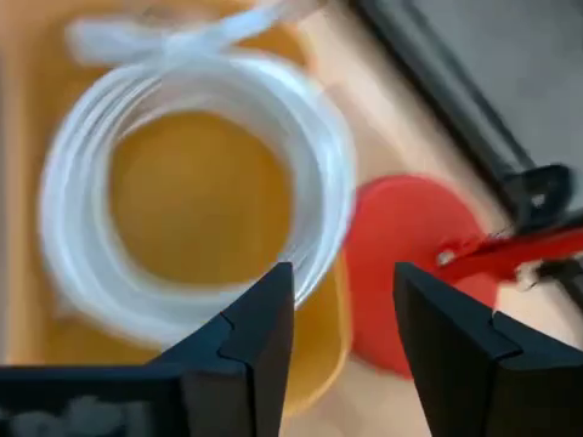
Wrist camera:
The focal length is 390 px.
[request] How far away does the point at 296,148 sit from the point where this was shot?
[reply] 17.4 cm
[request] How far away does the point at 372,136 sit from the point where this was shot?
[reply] 31.0 cm
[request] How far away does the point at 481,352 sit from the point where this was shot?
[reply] 6.0 cm
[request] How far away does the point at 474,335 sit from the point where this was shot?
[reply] 6.4 cm
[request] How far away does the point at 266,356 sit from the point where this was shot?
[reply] 6.9 cm
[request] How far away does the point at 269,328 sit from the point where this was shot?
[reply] 7.0 cm
